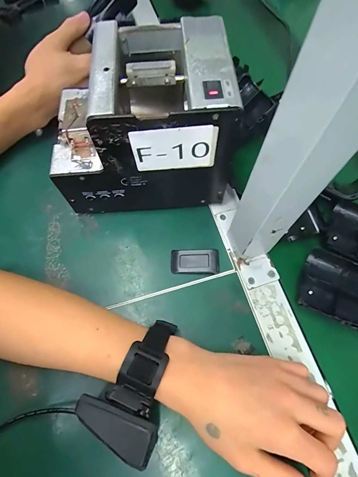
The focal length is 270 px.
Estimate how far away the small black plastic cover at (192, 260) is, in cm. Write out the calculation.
Endpoints: (170, 262), (218, 262)
True size ≈ 5.6 cm
Apparent size = 218 − 170 = 48 px
Distance = focal length × true size / apparent size = 270 × 5.6 / 48 = 31.5 cm
